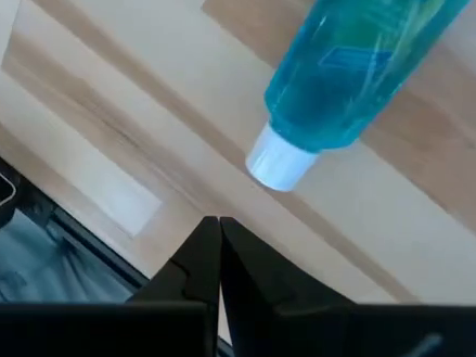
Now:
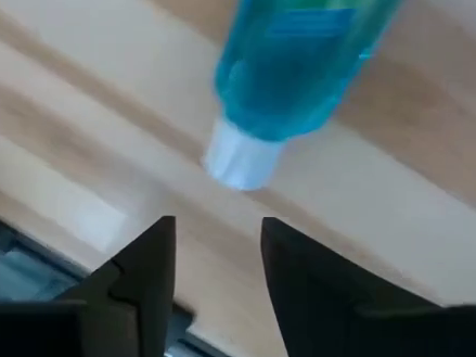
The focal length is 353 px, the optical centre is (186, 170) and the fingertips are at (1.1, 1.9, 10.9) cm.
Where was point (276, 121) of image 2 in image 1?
[315, 136]
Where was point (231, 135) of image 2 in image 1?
[275, 142]
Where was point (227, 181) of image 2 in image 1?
[264, 181]
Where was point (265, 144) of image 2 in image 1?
[302, 154]
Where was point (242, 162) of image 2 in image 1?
[280, 166]
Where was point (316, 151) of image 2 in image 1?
[341, 167]
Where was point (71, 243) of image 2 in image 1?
[101, 219]
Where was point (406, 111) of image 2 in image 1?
[422, 139]
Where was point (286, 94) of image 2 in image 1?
[326, 114]
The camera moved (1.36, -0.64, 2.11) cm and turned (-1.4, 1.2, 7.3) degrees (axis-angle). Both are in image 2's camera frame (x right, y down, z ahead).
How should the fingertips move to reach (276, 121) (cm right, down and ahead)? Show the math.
Same point in image 1: (315, 136)
Lens distortion: small
Corrected for the turn = (315, 136) rotated by (1.4, -1.2, -7.3) degrees = (301, 112)
Shift in x = 301 - 276 = 25 px
Pixels from centre = 301 - 186 = 115 px
Depth = (focal length * move right - pixels from centre * move ahead) / shift = (353 * 1.36 - 115 * 2.11) / 25 = (480.08 - 242.65) / 25 = 237.43 / 25 = 9.5 cm
Right of the camera = (x - centre x) * depth / focal length = (276 - 186) * 9.5 / 353 = 2.4 cm
Down from the camera = (y - centre y) * depth / focal length = (121 - 170) * 9.5 / 353 = -1.3 cm
From the fingertips = (right, down, depth) - fingertips = (2.4, -1.3, 9.5) - (1.1, 1.9, 10.9) = (1.3, -3.2, -1.4) cm
Between the fingers? no
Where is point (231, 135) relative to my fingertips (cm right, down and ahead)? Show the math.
Same point in image 1: (275, 142)
Lens distortion: small
Corrected for the turn = (275, 142) rotated by (1.4, -1.2, -7.3) degrees = (263, 123)
Shift in x = 263 - 231 = 32 px
Pixels from centre = 263 - 186 = 77 px
Depth = (focal length * move right - pixels from centre * move ahead) / shift = (353 * 1.36 - 77 * 2.11) / 32 = (480.08 - 162.47) / 32 = 317.61 / 32 = 9.9 cm
Right of the camera = (x - centre x) * depth / focal length = (231 - 186) * 9.9 / 353 = 1.3 cm
Down from the camera = (y - centre y) * depth / focal length = (135 - 170) * 9.9 / 353 = -1.0 cm
From the fingertips = (right, down, depth) - fingertips = (1.3, -1.0, 9.9) - (1.1, 1.9, 10.9) = (0.2, -2.9, -1.0) cm
Between the fingers? no
